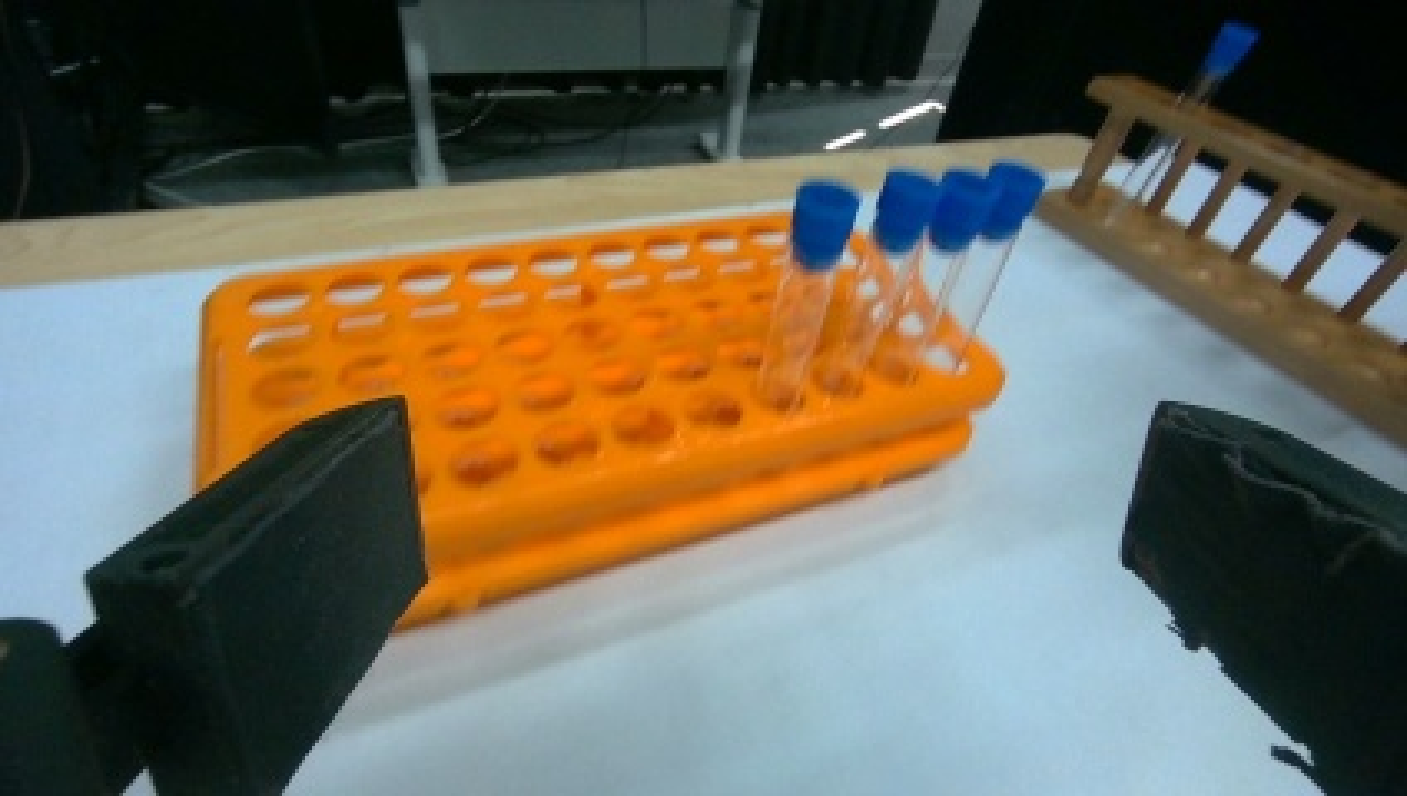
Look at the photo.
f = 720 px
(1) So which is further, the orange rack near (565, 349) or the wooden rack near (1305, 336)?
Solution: The wooden rack, it's more distant.
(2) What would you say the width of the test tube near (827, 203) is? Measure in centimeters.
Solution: 1.5 cm, roughly.
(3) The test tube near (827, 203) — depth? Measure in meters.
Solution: Looks like 0.179 m.
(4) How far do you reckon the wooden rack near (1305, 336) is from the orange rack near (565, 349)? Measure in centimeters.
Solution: Roughly 37.4 cm in a straight line.
